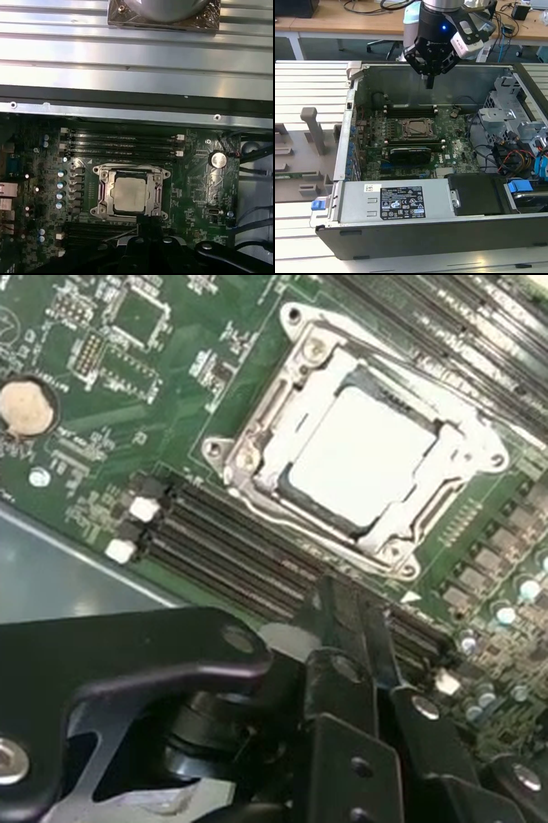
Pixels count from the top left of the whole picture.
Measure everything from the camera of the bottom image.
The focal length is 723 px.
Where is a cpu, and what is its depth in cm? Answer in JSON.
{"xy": [365, 459], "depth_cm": 27.4}
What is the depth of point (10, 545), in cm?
27.4
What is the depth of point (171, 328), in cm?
25.7
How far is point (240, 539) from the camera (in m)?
0.30
